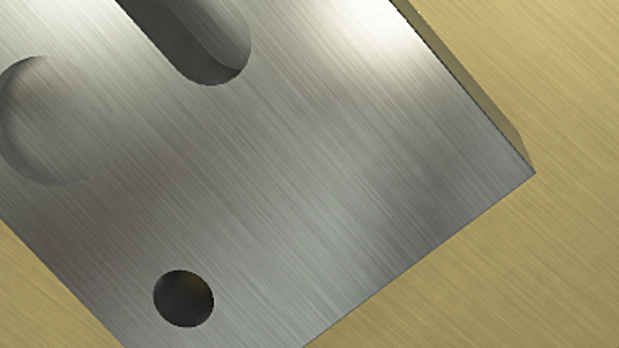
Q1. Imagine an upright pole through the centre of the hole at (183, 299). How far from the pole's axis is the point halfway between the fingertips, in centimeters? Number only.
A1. 5.1

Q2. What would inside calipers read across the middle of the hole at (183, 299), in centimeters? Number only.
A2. 2.0

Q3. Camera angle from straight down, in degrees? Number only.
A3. 20

